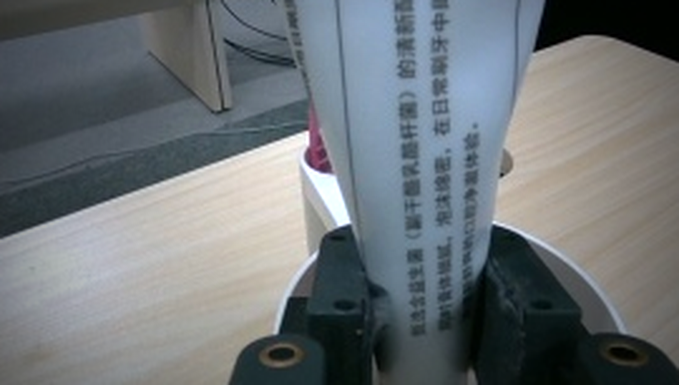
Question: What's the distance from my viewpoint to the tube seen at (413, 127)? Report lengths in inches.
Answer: approximately 2.7 inches

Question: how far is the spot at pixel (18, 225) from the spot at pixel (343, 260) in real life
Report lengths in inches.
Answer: approximately 54.2 inches

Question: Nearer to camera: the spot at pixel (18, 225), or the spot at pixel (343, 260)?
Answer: the spot at pixel (343, 260)

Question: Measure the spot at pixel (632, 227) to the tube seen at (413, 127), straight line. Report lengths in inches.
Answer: approximately 10.4 inches

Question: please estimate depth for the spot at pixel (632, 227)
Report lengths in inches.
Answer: approximately 11.2 inches

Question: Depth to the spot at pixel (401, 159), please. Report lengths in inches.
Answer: approximately 2.8 inches

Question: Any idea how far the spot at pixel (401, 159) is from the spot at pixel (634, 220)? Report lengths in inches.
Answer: approximately 10.6 inches

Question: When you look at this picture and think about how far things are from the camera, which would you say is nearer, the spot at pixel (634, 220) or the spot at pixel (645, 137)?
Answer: the spot at pixel (634, 220)

